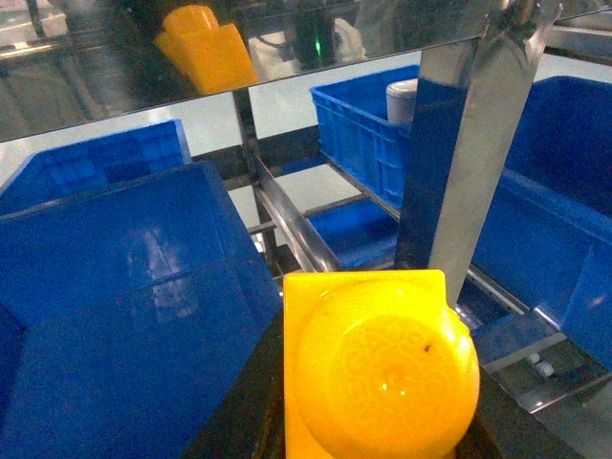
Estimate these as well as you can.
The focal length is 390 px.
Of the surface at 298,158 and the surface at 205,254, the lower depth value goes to the surface at 205,254.
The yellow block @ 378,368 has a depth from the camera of 61mm.
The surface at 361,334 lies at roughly 62mm from the camera.
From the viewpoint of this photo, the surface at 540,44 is 168mm away.
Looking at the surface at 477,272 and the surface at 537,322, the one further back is the surface at 477,272.
